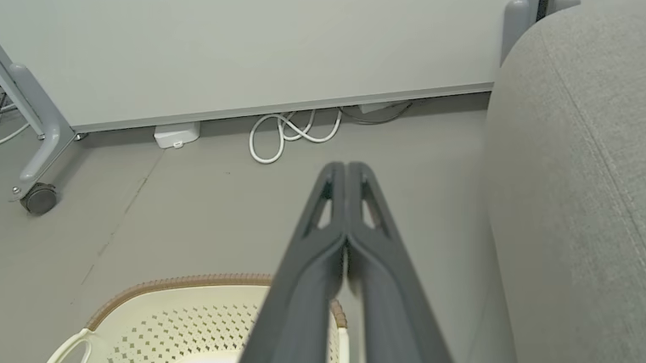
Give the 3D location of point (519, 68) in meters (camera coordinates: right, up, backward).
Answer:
(0.200, 0.115, -0.403)

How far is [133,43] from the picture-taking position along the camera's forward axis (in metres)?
0.772

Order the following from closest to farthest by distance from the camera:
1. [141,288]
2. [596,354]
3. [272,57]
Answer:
[596,354] → [141,288] → [272,57]

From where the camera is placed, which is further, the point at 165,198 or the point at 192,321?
the point at 165,198

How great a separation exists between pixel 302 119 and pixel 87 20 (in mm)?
442

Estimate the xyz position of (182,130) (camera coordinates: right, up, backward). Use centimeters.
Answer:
(-31.0, 11.4, -93.4)

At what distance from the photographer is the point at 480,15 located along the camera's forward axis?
0.670 m

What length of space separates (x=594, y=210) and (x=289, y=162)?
0.633 metres

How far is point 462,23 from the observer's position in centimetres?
68.2

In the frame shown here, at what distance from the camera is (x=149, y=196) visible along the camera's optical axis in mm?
842

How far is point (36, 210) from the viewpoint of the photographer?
853 millimetres

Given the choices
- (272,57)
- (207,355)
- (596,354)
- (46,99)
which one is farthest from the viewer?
(46,99)

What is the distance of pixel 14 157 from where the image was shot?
3.398ft

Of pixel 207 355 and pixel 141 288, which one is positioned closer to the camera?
pixel 141 288

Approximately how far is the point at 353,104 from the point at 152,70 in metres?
0.413

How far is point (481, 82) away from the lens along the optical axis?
0.764 m

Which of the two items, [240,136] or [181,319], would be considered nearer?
[181,319]

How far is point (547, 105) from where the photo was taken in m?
0.335

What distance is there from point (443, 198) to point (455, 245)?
0.315 feet

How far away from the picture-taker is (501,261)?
438mm

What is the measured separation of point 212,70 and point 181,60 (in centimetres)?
6.0

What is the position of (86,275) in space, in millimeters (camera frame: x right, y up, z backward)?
(-401, -158, -733)

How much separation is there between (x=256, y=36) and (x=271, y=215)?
1.052 ft
